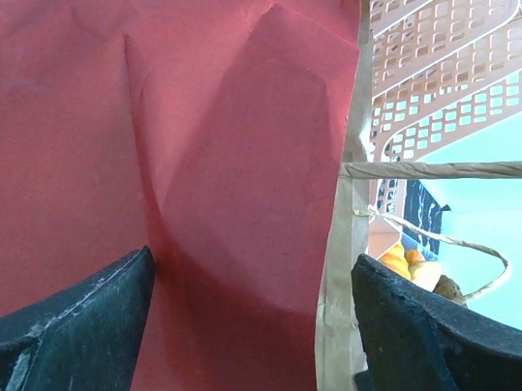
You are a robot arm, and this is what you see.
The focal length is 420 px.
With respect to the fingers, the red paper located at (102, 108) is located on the left.
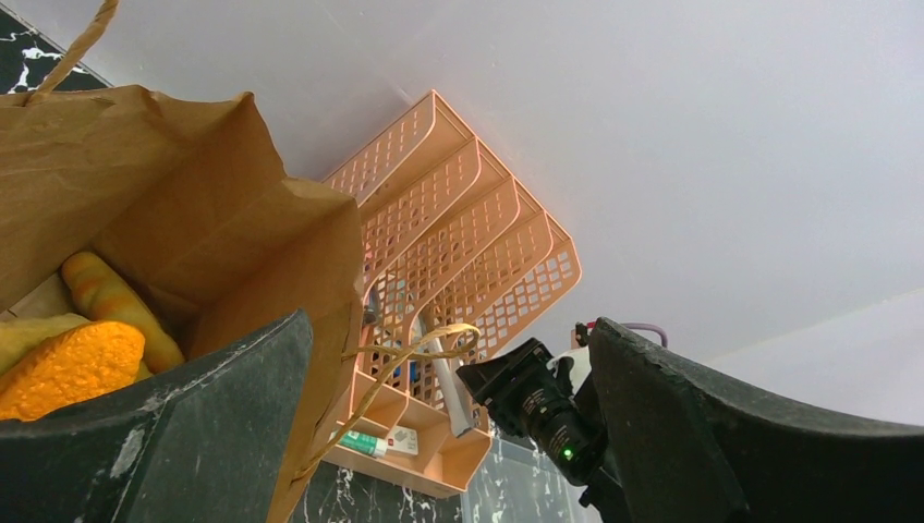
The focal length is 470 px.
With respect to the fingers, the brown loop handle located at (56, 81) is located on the left.
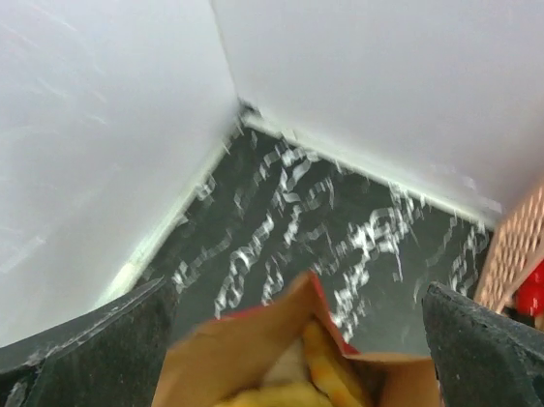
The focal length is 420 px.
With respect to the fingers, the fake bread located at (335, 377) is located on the right.
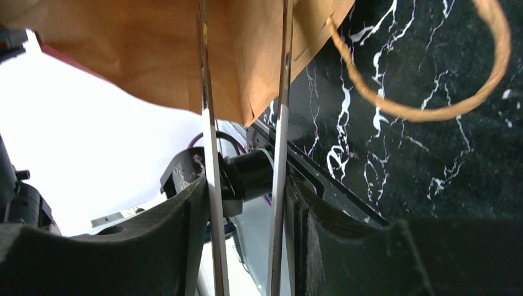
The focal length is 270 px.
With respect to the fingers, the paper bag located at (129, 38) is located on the left.
